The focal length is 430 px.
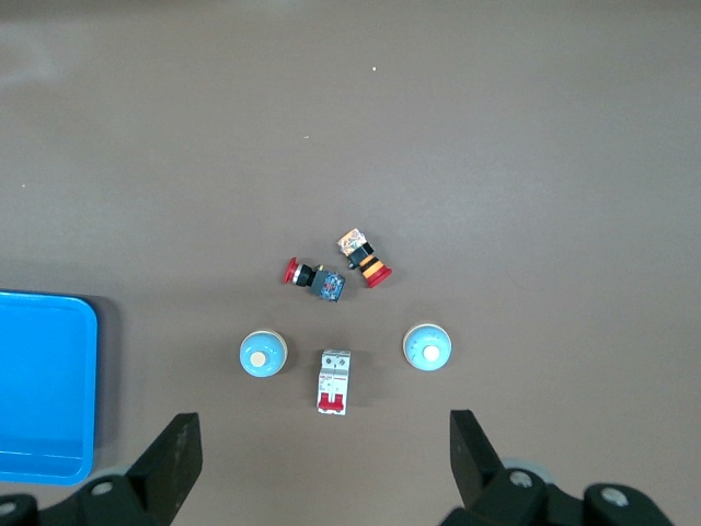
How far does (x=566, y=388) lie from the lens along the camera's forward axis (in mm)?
577

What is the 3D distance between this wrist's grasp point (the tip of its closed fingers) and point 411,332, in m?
0.416

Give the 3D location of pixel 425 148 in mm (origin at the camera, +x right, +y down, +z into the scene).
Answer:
(97, -156, 568)

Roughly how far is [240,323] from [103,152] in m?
0.305

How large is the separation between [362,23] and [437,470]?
62.0cm

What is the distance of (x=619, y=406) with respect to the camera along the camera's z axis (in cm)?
57.5

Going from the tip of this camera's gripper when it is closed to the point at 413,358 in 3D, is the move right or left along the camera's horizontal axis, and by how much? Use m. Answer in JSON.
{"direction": "right", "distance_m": 0.090}

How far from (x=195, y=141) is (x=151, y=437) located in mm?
424

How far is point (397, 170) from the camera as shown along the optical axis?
1.874ft

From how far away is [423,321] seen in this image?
0.580 meters

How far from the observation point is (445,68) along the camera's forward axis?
0.561m

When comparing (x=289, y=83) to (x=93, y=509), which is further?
(x=289, y=83)

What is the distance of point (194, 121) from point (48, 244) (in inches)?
10.72

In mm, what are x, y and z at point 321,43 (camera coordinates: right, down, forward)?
(-42, -297, 566)

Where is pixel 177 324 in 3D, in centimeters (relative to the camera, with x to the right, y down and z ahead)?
(-24.6, 8.5, 59.3)

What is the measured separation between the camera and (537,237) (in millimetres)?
568

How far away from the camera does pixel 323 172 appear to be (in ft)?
1.886

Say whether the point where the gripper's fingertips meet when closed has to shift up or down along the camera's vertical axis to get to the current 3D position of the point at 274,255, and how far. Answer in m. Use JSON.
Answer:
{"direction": "up", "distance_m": 0.072}

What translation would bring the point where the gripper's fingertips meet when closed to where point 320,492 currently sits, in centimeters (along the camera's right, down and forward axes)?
(-3.6, 26.4, 43.4)

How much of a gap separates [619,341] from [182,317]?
602 millimetres

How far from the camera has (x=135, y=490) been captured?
0.360 ft

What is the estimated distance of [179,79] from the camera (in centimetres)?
57.6

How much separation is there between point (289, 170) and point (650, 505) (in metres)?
0.538

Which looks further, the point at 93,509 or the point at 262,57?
the point at 262,57
